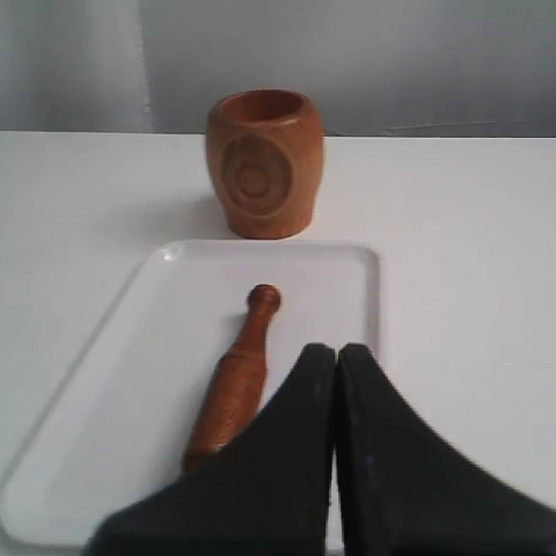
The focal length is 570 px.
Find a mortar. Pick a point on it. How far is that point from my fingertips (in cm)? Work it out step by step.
Where the fingertips would meet: pixel (335, 414), depth ≈ 12.0 cm
Mortar: pixel (265, 161), depth ≈ 48.1 cm
Ahead = object depth - fingertip depth = 48.1 - 12.0 = 36.1 cm
Right of the fingertips ≈ -5.4 cm
Down from the fingertips ≈ -11.2 cm
Distance = √(ahead² + right² + down²) = √(36.1² + (-5.4)² + (-11.2)²) = 38.2 cm
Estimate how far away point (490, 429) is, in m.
0.35
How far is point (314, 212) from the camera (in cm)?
58.2
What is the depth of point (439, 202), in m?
0.60
